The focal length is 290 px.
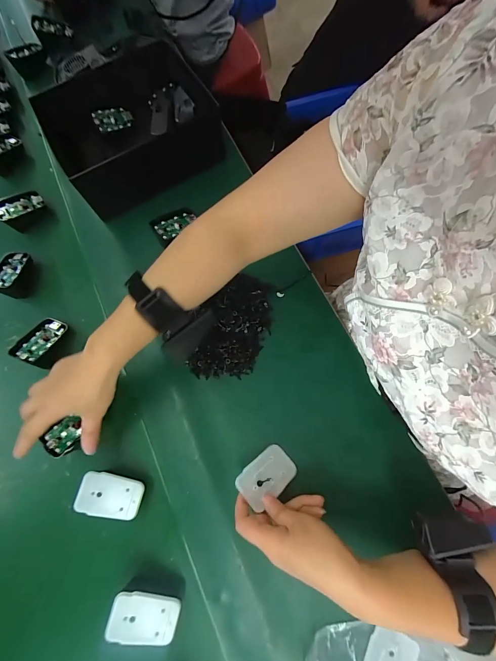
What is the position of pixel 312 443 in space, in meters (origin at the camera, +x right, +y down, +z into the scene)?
(0.084, 0.147, 0.375)

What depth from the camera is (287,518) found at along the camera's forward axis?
0.29 m

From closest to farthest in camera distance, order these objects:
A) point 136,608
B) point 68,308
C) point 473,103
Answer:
point 473,103 < point 136,608 < point 68,308

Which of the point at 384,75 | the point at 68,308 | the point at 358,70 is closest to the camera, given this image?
the point at 384,75

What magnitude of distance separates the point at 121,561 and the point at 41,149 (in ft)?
2.64

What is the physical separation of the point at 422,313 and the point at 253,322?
0.22 metres

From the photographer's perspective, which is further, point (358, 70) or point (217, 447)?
point (358, 70)

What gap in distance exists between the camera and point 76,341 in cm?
41.6

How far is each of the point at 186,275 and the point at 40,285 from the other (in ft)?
0.94

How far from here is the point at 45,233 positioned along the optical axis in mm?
453

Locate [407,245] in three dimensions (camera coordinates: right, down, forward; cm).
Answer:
(11.2, -6.0, 20.5)

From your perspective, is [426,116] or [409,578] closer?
[426,116]

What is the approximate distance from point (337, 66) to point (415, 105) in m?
0.76

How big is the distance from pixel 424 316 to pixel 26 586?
2.412ft

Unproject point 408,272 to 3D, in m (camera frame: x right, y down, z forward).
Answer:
(0.118, -0.043, 0.213)

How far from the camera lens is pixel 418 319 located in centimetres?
21.9

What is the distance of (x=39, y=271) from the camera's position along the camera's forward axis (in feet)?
1.47

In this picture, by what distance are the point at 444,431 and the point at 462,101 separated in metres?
0.22

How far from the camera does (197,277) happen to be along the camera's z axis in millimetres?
314

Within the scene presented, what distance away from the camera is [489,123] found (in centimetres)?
14.8

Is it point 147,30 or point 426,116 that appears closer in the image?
point 426,116

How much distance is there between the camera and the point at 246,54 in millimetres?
805

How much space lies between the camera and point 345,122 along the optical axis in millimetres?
211
